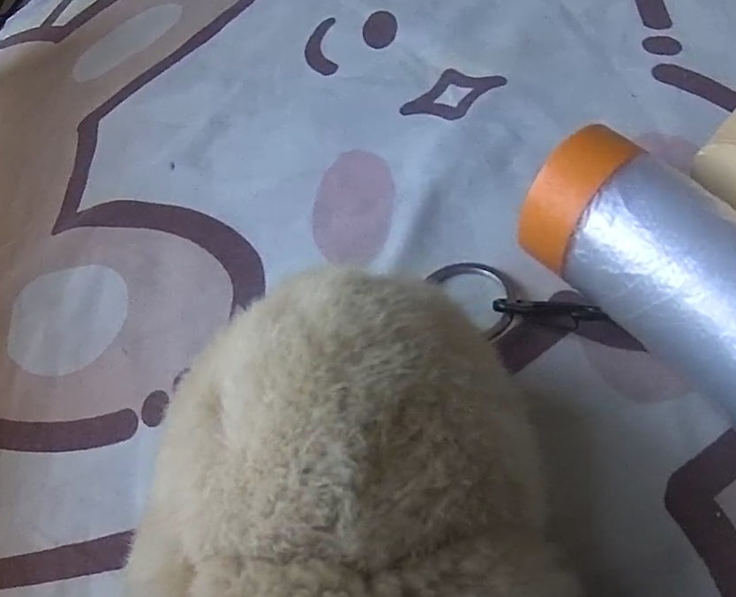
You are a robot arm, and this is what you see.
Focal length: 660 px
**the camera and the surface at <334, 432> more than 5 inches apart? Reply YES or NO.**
NO

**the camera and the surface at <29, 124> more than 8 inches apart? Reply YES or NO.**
YES

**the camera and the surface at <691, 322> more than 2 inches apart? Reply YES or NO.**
YES

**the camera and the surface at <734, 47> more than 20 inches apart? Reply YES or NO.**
NO

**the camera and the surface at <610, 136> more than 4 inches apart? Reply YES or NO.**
YES

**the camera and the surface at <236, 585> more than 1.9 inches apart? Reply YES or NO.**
YES

